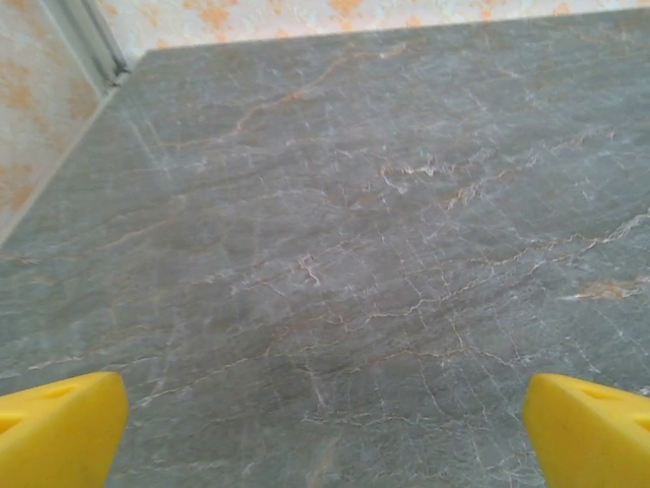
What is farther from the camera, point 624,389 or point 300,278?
point 300,278

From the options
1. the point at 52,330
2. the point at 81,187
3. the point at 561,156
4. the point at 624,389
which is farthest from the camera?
the point at 81,187

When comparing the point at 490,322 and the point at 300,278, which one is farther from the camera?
the point at 300,278

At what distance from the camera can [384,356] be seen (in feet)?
0.641

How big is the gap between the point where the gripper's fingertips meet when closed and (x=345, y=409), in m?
0.098

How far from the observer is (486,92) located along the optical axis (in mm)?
318

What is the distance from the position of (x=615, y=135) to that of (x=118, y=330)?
0.341 m

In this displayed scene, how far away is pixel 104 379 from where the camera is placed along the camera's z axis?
87 millimetres

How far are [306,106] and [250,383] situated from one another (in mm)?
236

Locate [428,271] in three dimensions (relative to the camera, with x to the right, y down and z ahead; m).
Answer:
(0.060, 0.015, 0.222)

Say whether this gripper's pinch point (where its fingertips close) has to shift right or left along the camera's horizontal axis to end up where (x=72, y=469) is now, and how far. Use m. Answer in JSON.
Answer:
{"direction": "left", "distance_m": 0.049}

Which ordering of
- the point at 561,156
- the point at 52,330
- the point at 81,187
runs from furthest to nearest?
the point at 81,187, the point at 561,156, the point at 52,330

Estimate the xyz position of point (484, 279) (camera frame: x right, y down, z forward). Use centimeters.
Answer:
(8.9, 1.8, 21.4)

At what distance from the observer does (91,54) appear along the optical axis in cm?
44.9

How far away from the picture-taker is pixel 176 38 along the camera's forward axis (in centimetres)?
45.4

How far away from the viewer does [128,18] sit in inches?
17.48

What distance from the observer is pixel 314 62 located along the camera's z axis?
0.383 metres

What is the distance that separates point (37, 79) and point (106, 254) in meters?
0.260

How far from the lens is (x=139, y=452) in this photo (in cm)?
18.2

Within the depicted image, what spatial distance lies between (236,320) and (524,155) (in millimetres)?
217

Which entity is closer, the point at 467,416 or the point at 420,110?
the point at 467,416

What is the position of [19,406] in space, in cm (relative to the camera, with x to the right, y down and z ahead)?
(-5.7, 3.0, 7.5)

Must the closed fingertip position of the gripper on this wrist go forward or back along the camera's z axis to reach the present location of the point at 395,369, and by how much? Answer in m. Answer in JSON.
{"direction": "forward", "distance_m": 0.097}

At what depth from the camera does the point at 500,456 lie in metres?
0.163

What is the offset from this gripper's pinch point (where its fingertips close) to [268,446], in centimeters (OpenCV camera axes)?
(-2.4, 5.5, 8.3)

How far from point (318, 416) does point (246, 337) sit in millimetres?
57

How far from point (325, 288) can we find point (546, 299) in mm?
115
